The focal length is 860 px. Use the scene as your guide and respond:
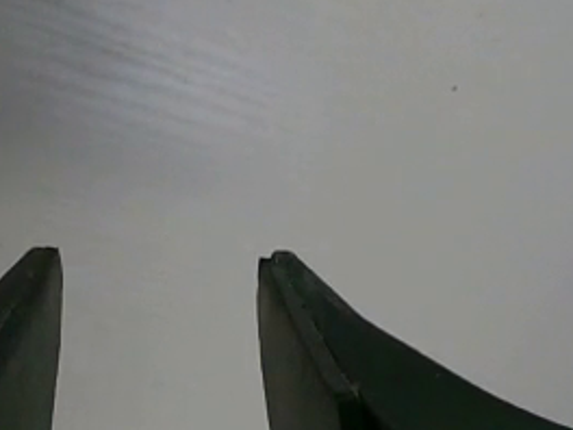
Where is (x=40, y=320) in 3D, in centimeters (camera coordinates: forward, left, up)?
(11.9, 3.5, -1.5)

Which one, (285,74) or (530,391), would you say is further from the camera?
(530,391)

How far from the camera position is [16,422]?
0.10 metres

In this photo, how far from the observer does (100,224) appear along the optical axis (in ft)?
0.71

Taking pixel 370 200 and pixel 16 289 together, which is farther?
pixel 370 200

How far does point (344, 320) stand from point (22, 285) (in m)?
0.05

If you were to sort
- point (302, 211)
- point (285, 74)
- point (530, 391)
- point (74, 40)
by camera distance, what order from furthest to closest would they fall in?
point (530, 391), point (302, 211), point (285, 74), point (74, 40)

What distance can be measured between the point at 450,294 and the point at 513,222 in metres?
0.03

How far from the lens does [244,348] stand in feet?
0.85

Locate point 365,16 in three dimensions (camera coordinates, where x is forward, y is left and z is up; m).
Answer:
(0.199, -0.018, 0.046)

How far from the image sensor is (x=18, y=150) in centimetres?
19.6

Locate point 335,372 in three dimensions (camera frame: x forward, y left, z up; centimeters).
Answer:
(9.4, -0.5, -1.7)

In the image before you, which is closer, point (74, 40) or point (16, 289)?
point (16, 289)

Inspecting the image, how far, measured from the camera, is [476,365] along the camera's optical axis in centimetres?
29.3

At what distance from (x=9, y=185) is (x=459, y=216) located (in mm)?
123

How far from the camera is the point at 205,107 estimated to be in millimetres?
203

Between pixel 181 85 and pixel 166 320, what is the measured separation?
0.08m

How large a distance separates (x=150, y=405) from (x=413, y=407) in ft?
0.64

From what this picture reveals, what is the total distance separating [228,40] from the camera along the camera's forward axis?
193 mm

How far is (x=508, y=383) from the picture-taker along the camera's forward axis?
303mm

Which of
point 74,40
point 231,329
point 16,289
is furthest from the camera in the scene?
point 231,329

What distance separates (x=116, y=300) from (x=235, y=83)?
73 mm

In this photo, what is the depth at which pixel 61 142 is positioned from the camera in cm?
19.8
